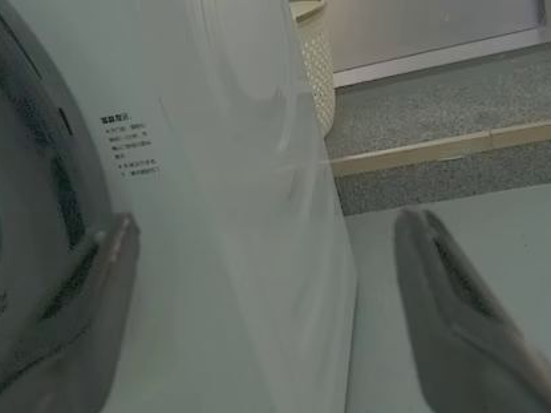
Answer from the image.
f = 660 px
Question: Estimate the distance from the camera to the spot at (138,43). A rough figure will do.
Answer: 423 mm

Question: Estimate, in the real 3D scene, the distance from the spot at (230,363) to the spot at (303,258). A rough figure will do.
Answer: 198 mm

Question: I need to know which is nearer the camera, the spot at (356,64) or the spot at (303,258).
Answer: The spot at (303,258)

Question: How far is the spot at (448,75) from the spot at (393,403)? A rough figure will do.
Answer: 781 mm

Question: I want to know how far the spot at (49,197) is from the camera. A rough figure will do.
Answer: 451 mm

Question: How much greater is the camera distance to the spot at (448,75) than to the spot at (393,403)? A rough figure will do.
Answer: 541 mm

